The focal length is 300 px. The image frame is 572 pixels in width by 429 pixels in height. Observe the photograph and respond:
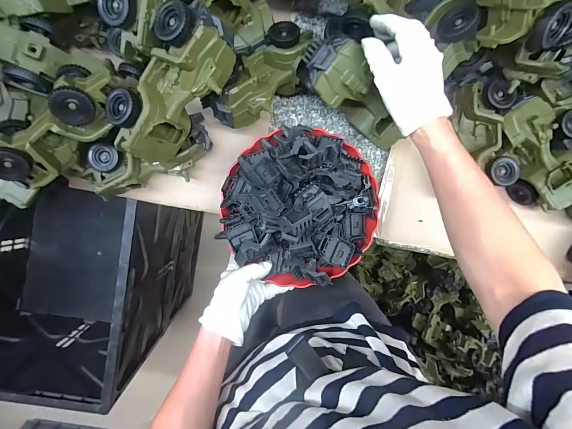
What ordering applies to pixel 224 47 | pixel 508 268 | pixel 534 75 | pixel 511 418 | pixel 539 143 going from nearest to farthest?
pixel 511 418 → pixel 508 268 → pixel 224 47 → pixel 534 75 → pixel 539 143

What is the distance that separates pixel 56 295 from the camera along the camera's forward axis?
83.2 centimetres

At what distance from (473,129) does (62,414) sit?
5.901 feet

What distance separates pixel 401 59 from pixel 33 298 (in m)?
1.062

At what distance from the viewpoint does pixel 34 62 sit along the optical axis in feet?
1.170

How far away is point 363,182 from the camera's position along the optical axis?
0.474m

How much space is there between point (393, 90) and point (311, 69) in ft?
0.354

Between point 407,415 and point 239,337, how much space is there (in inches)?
9.46

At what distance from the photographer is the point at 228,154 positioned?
0.527 m

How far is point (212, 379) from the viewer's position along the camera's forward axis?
375 millimetres

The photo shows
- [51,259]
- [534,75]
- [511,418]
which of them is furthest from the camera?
[51,259]

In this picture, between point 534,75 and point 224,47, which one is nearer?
point 224,47

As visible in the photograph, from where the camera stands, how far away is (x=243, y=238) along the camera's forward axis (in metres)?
0.445

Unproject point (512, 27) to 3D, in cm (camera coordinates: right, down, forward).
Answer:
(25.4, -21.1, 34.0)

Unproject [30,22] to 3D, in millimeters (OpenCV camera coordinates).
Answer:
(-317, -238, 350)

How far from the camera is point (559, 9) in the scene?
32.2 centimetres

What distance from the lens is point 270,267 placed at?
18.11 inches

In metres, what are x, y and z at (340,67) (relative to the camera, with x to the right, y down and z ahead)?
(0.070, -0.188, 0.379)

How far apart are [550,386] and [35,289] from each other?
108.8cm

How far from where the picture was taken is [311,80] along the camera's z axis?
0.390m

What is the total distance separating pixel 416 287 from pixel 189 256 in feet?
2.523

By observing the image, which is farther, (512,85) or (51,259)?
(51,259)
